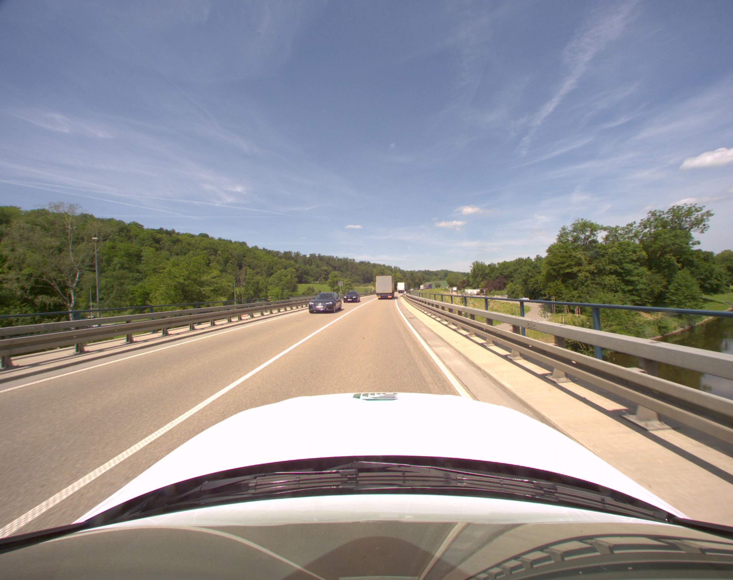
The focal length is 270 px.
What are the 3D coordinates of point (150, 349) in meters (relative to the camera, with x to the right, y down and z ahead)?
(-6.15, 1.67, 7.64)

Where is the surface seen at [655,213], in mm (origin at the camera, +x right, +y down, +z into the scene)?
(68322, -17826, 66118)

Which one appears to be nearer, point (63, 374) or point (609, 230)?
point (63, 374)

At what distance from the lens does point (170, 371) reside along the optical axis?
543cm

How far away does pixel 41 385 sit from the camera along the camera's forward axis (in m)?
4.68

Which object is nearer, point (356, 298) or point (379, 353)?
point (379, 353)

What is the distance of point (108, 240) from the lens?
3707 cm

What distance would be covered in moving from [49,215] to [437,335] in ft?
155

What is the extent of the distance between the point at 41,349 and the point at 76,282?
135ft

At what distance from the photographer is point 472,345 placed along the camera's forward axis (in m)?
6.93

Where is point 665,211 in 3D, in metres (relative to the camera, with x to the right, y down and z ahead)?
(70.05, -17.98, 65.32)

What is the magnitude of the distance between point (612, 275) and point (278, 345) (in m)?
72.3

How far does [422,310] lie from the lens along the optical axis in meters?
18.2

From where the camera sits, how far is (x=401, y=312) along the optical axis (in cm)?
1943

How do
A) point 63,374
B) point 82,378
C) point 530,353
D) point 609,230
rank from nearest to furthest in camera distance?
point 530,353 < point 82,378 < point 63,374 < point 609,230

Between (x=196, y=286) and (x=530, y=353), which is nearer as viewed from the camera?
(x=530, y=353)

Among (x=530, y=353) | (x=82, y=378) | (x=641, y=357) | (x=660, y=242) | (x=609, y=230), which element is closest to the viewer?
(x=641, y=357)

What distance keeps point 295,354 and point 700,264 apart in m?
116

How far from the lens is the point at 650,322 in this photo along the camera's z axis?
165ft

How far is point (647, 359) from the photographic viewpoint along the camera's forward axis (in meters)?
2.73

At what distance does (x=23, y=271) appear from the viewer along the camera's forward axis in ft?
107

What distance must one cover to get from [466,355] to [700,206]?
3715 inches

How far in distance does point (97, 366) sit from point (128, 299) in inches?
1787
